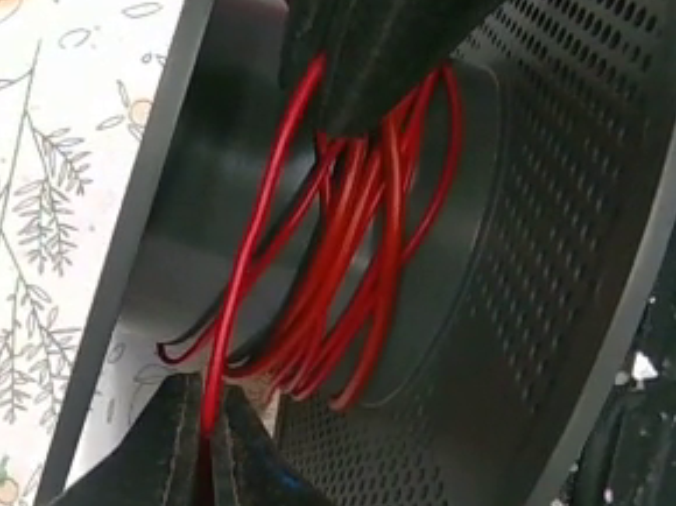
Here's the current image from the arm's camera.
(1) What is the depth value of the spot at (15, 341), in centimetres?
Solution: 28.7 cm
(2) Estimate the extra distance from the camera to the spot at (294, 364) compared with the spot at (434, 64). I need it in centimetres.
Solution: 4.8 cm
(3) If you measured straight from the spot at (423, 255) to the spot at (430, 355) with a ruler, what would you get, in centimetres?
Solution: 2.0 cm
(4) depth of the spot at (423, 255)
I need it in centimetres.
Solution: 17.3 cm
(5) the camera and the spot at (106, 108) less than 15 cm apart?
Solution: No
